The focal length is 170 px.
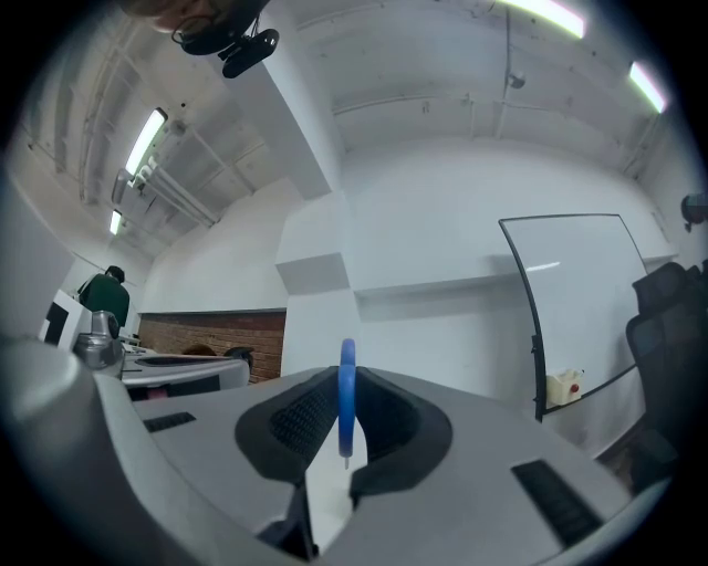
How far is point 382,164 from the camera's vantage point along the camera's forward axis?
1328 mm

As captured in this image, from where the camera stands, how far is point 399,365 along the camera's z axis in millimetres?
838

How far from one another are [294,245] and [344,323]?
1.698 feet

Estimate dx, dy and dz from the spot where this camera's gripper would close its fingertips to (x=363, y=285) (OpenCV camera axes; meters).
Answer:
(0.064, -0.043, 0.799)

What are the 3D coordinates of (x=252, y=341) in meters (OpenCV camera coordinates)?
(-0.797, 0.455, 1.182)

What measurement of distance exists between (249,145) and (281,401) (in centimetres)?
250.3

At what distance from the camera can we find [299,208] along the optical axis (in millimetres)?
1063

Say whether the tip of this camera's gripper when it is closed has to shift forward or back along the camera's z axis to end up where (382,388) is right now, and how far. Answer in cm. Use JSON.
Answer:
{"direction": "back", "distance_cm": 2.5}

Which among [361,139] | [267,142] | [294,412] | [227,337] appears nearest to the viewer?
[294,412]

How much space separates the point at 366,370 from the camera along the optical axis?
0.099m

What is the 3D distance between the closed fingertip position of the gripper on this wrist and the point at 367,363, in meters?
0.881

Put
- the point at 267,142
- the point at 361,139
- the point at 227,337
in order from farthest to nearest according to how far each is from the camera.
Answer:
the point at 361,139, the point at 227,337, the point at 267,142

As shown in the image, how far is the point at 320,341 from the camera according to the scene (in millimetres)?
821

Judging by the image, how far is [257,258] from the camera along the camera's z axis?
1321 mm

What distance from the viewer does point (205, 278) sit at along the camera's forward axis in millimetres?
1510

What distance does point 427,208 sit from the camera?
0.999 m

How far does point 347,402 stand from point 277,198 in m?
2.031

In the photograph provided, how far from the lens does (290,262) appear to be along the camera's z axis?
0.884 meters

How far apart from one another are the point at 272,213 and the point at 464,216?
1.664m

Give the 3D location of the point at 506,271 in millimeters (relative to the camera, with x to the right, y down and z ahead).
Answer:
(815, -67, 706)

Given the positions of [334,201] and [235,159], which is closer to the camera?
[334,201]

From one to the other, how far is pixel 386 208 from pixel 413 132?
1.160 m

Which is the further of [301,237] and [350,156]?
[350,156]

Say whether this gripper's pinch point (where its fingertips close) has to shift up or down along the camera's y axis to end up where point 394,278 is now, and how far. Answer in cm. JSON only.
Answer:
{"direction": "up", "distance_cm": 8.5}

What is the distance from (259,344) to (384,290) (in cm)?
102.3

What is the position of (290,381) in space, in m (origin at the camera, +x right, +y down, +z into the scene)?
(-0.035, 0.055, 0.083)
